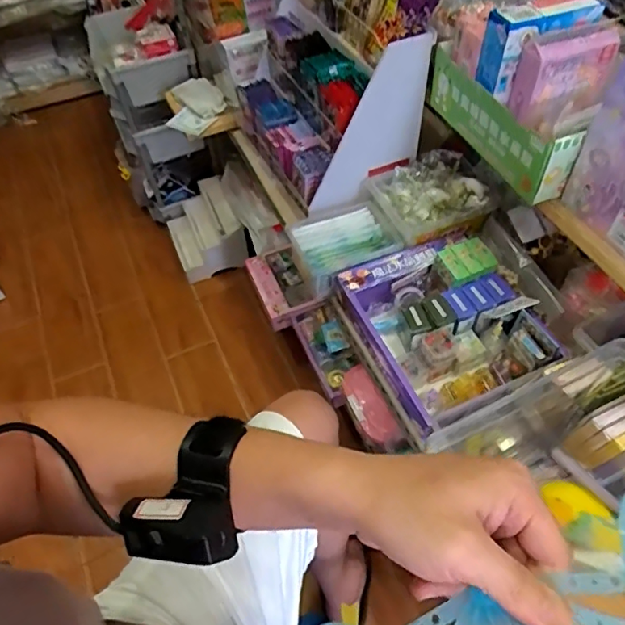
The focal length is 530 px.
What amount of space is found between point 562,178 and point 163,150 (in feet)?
3.815

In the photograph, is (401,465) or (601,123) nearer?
(401,465)

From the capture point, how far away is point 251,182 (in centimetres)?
143.4

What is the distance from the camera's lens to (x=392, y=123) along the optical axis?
2.983ft

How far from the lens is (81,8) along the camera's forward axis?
1.951 metres

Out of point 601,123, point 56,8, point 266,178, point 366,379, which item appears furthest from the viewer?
point 56,8

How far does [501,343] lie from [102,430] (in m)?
0.638

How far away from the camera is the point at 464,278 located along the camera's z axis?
2.749 ft

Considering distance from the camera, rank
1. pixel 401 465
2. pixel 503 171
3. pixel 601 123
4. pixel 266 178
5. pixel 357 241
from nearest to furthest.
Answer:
pixel 401 465 → pixel 601 123 → pixel 503 171 → pixel 357 241 → pixel 266 178

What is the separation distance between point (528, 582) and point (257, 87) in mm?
1078

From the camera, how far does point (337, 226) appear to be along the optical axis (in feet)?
3.123

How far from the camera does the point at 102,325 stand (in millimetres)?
1583

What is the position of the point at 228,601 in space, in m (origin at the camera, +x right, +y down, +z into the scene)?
(-0.089, 0.305, 0.554)

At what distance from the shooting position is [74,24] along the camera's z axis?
6.474 ft

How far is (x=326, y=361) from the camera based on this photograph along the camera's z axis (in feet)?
3.887

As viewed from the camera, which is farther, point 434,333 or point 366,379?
point 366,379

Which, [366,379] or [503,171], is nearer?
[503,171]

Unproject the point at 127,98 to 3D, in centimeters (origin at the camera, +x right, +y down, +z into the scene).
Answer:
(-48.6, -56.0, 137.7)

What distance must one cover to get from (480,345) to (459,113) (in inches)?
14.47

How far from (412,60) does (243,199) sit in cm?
75.6

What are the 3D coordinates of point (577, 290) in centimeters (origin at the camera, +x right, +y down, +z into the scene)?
(41.5, -3.5, 82.2)

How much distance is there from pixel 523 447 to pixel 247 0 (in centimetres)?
104.3

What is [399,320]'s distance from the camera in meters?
0.886
